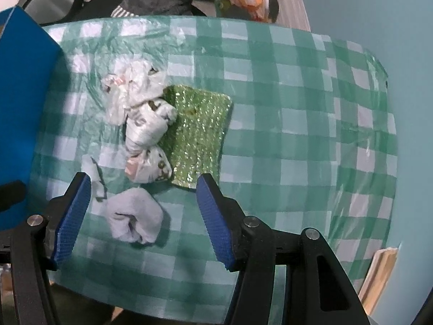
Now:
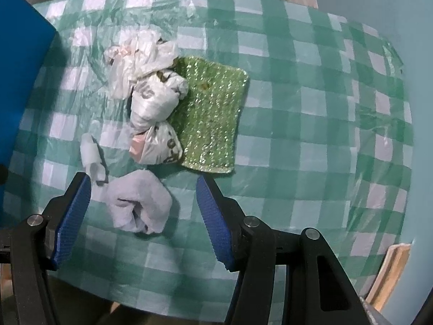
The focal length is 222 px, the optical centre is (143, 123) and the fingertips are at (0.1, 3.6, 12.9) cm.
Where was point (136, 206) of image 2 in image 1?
[132, 219]
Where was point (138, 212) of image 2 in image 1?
[134, 224]
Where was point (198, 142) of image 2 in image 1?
[185, 163]
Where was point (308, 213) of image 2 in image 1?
[290, 224]
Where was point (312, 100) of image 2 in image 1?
[293, 119]
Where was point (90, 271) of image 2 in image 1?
[91, 278]
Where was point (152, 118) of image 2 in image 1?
[144, 143]
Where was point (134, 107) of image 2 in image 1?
[129, 133]
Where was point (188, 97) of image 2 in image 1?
[176, 123]
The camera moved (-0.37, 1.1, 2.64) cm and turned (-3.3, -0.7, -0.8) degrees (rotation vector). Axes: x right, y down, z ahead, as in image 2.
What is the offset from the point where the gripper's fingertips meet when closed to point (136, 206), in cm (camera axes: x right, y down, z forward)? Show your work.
In image 1: (132, 219)
Lens distortion: small
With the camera's turn undone = (132, 219) rotated by (3.3, 0.7, 0.8) degrees = (134, 204)
Disparity in x = 134 - 136 = -2 px, too small to triangulate
Depth by eye ≈ 17.3 cm
Right of the camera ≈ -0.5 cm
Down from the camera ≈ 6.8 cm
From the fingertips = (right, down, depth) - fingertips = (-0.5, 6.8, 17.3) - (0.1, 3.6, 12.9) = (-0.6, 3.2, 4.4) cm
If I closed now, would that point be between the fingertips? no
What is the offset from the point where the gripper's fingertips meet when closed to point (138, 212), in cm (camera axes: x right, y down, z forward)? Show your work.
In image 1: (134, 224)
Lens distortion: small
With the camera's turn undone = (134, 224) rotated by (3.3, 0.7, 0.8) degrees = (136, 209)
Disparity in y = 209 - 212 = -3 px, too small to triangulate
Depth by eye ≈ 17.4 cm
Right of the camera ≈ -0.3 cm
Down from the camera ≈ 7.4 cm
From the fingertips = (right, down, depth) - fingertips = (-0.3, 7.4, 17.4) - (0.1, 3.6, 12.9) = (-0.4, 3.8, 4.5) cm
If I closed now, would that point be between the fingertips? no
